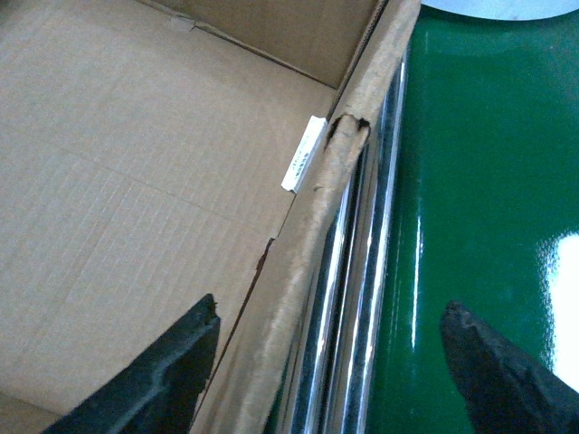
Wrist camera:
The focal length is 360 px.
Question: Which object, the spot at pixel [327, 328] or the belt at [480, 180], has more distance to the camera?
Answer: belt at [480, 180]

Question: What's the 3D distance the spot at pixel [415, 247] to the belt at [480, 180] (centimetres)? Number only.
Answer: 9.7

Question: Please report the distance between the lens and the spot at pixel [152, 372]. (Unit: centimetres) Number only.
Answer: 6.9

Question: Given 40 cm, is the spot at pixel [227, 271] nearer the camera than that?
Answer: yes

